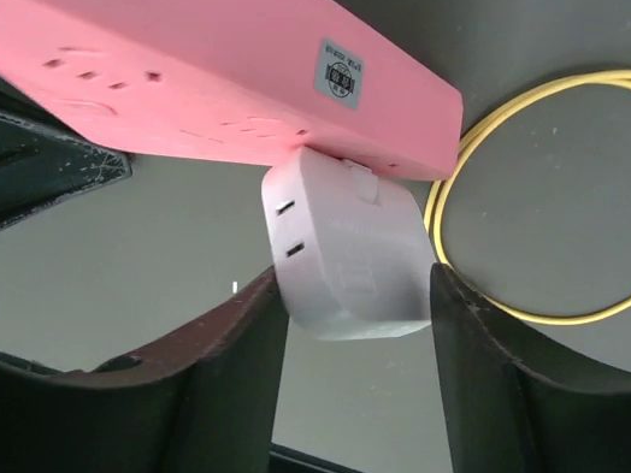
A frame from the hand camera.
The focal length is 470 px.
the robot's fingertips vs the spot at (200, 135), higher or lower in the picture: Lower.
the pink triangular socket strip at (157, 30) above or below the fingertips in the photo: Above.
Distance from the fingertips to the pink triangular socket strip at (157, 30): 91 mm.
